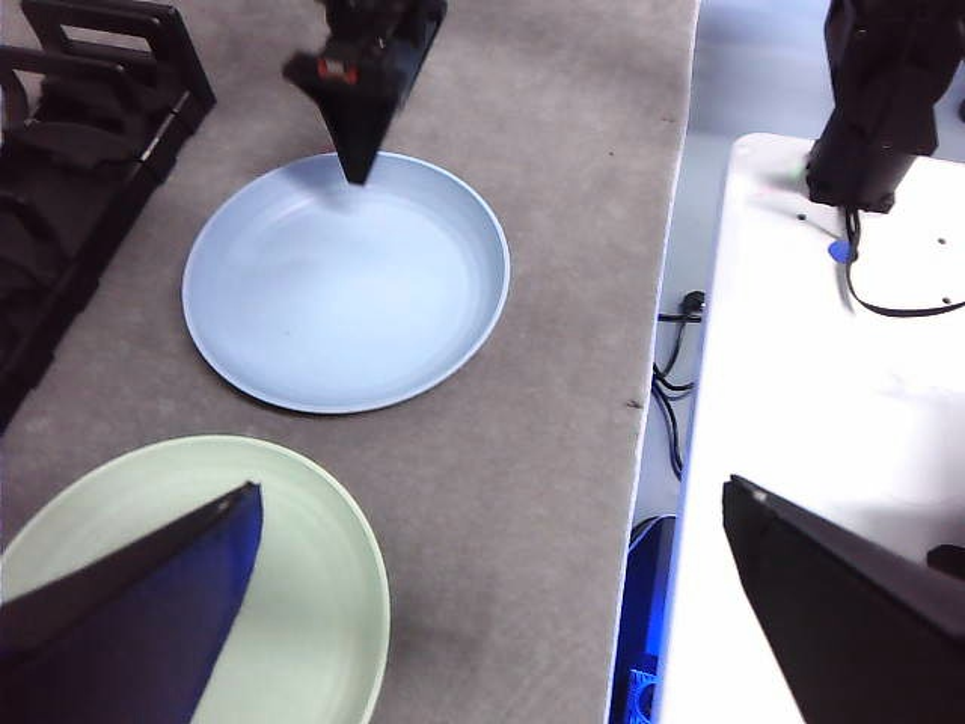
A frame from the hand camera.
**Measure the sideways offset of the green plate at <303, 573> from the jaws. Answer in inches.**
left by 3.8in

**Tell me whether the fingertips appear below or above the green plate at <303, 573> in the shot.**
above

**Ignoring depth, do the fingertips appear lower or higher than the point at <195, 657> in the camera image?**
higher

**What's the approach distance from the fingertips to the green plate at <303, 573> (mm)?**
roughly 176mm

